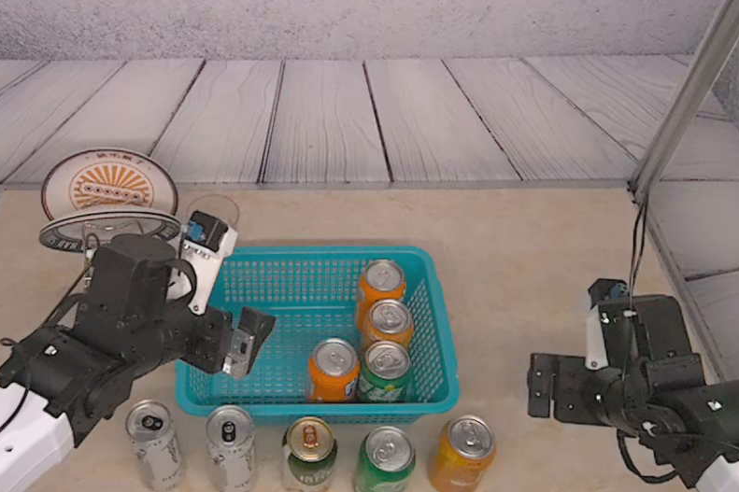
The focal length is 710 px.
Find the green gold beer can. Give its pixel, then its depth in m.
(308, 442), 0.812 m
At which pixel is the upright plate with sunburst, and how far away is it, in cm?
(81, 178), 103.4 cm
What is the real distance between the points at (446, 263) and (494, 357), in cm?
18.0
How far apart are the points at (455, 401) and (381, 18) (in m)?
0.549
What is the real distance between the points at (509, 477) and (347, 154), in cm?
57.7
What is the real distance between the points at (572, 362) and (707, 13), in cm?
64.3
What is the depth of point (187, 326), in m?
0.660
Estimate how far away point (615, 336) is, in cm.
61.5
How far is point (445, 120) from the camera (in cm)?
116.3
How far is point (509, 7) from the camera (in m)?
1.014
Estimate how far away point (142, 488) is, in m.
0.882
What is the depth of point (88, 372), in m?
0.529
